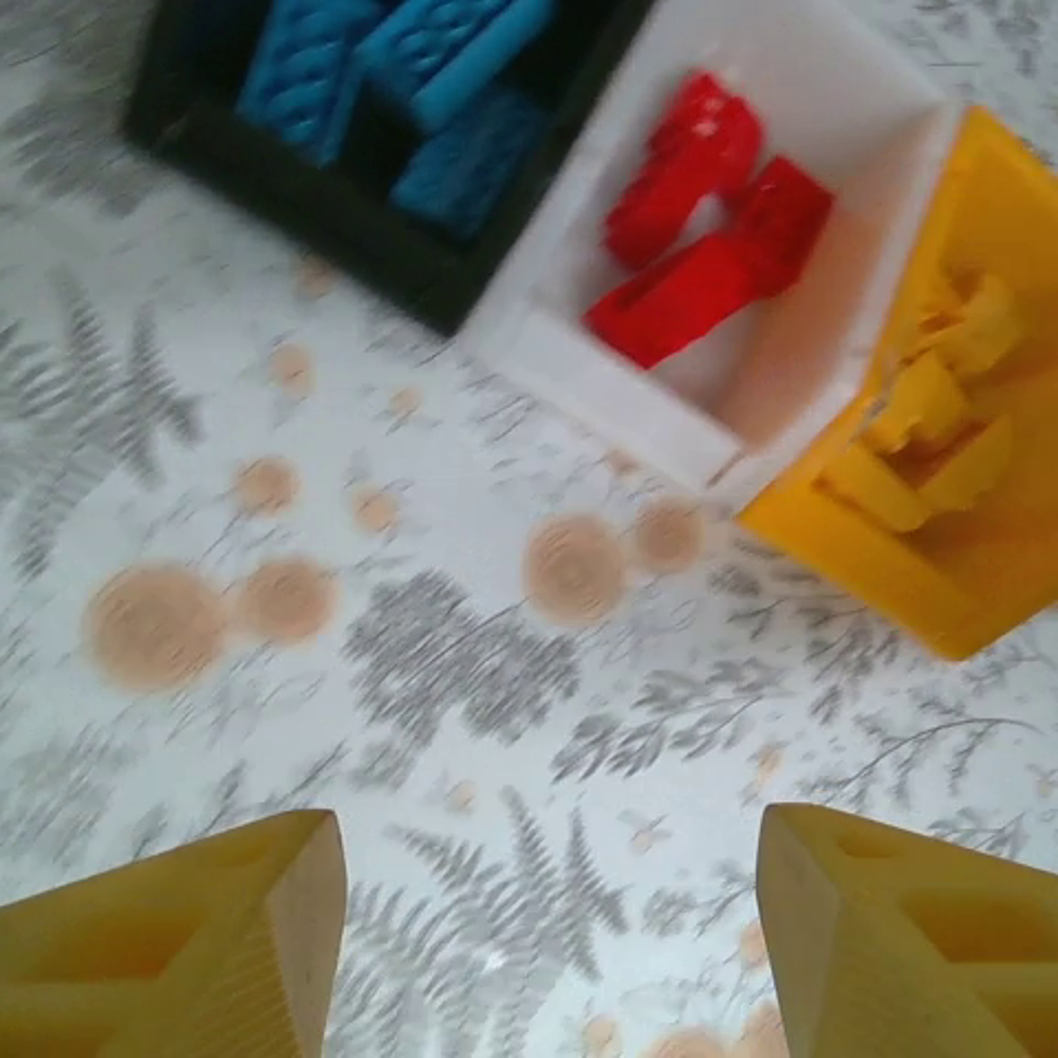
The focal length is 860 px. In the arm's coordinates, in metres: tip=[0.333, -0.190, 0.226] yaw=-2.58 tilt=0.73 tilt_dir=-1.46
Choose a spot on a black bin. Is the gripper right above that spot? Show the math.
Black bin: at (314, 210)
Spot straight below the gripper: (317, 749)
Error right in the image ~ -0.014 m
Error up in the image ~ 0.168 m
Image right, in the arm's axes = (cos(yaw), sin(yaw)) = (cos(-2.58), sin(-2.58)) = (-0.846, -0.533)
Image up, in the arm's axes = (-sin(yaw), cos(yaw)) = (0.533, -0.846)
Move = error right * image right + error up * image up = -0.014 * (-0.846, -0.533) + 0.168 * (0.533, -0.846) = (0.101, -0.135) m
Goal = tip + move = (0.333, -0.190) + (0.101, -0.135) = (0.434, -0.325) m
Distance to move = sqrt(0.101**2 + (-0.135)**2) = 0.169 m
Lined up (within 0.02 m)? 0.169 >= 0.02, so no
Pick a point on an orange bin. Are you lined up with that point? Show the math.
Orange bin: at (937, 578)
Spot straight below the gripper: (317, 749)
Error right in the image ~ 0.228 m
Error up in the image ~ 0.060 m
Image right, in the arm's axes = (cos(yaw), sin(yaw)) = (cos(-2.58), sin(-2.58)) = (-0.846, -0.533)
Image up, in the arm's axes = (-sin(yaw), cos(yaw)) = (0.533, -0.846)
Move = error right * image right + error up * image up = 0.228 * (-0.846, -0.533) + 0.060 * (0.533, -0.846) = (-0.161, -0.172) m
Goal = tip + move = (0.333, -0.190) + (-0.161, -0.172) = (0.172, -0.362) m
Distance to move = sqrt((-0.161)**2 + (-0.172)**2) = 0.236 m
Lined up (within 0.02 m)? 0.236 >= 0.02, so no
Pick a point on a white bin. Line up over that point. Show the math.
White bin: at (585, 371)
Spot straight below the gripper: (317, 749)
Error right in the image ~ 0.079 m
Error up in the image ~ 0.125 m
Image right, in the arm's axes = (cos(yaw), sin(yaw)) = (cos(-2.58), sin(-2.58)) = (-0.846, -0.533)
Image up, in the arm's axes = (-sin(yaw), cos(yaw)) = (0.533, -0.846)
Move = error right * image right + error up * image up = 0.079 * (-0.846, -0.533) + 0.125 * (0.533, -0.846) = (0.000, -0.148) m
Goal = tip + move = (0.333, -0.190) + (0.000, -0.148) = (0.333, -0.338) m
Distance to move = sqrt(0.000**2 + (-0.148)**2) = 0.148 m
Already lined up (within 0.02 m)? 0.148 >= 0.02, so no
